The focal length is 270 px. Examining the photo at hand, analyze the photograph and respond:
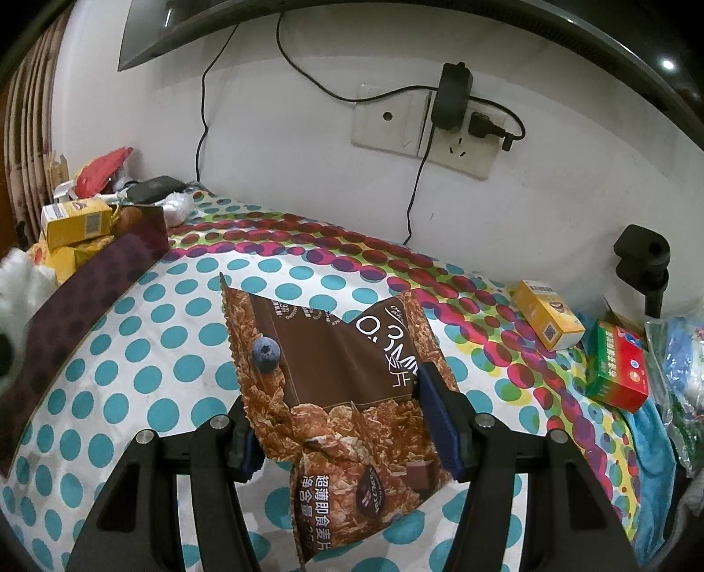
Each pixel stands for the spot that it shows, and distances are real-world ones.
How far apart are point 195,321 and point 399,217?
0.854 ft

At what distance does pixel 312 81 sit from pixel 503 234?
1.017ft

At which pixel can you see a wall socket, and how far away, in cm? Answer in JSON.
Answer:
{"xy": [416, 131], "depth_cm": 25.6}

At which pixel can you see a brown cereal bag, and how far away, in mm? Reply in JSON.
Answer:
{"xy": [339, 387], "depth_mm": 98}

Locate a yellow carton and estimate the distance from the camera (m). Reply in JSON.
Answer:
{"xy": [548, 320], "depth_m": 0.222}

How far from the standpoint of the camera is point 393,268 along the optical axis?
296mm

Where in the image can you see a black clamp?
(642,260)

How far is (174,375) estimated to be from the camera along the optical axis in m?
0.15

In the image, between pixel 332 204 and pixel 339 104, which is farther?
pixel 332 204

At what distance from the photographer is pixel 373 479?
7.4 centimetres

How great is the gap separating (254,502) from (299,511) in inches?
2.47

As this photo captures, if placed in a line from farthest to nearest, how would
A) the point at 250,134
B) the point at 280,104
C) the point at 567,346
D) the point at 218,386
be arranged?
the point at 250,134 > the point at 280,104 > the point at 567,346 > the point at 218,386

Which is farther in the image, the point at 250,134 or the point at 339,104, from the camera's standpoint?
the point at 250,134

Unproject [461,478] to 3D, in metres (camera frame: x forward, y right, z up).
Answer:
(0.061, 0.032, -0.052)

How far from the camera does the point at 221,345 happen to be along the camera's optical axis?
18.2 centimetres

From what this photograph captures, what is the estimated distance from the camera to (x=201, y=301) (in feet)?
0.70

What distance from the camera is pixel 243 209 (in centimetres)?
37.9

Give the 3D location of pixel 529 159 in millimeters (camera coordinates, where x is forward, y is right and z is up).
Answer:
(222, 197, 154)

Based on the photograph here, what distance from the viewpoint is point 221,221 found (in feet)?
1.11

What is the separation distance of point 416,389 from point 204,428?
8.4 cm

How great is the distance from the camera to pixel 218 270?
0.825ft
